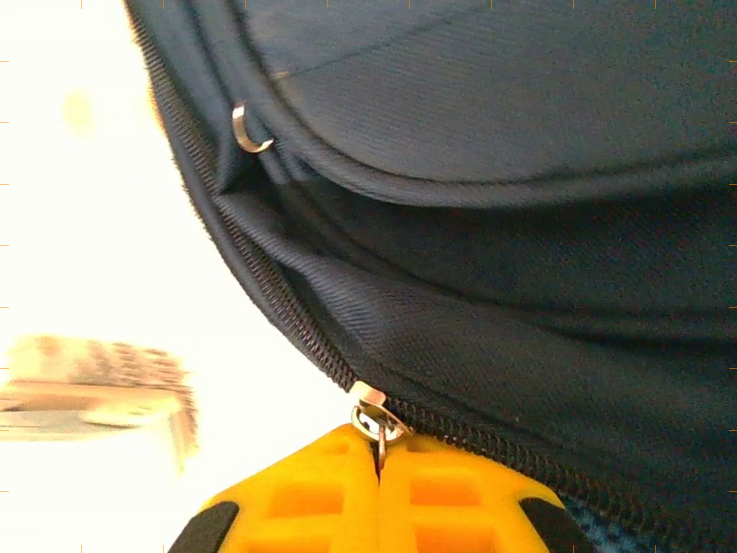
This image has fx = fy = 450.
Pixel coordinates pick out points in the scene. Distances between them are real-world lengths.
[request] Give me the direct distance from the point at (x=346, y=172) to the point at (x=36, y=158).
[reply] 0.202 m.
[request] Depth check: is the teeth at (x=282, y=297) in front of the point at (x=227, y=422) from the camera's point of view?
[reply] Yep.
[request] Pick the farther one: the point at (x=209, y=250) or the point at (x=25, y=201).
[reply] The point at (x=25, y=201).
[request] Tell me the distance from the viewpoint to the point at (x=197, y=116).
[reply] 0.149 m.
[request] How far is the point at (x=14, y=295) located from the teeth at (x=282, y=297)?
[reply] 0.231 m.
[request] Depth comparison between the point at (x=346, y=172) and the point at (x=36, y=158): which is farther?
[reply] The point at (x=36, y=158).
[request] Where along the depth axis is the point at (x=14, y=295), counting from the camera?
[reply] 0.261 m.
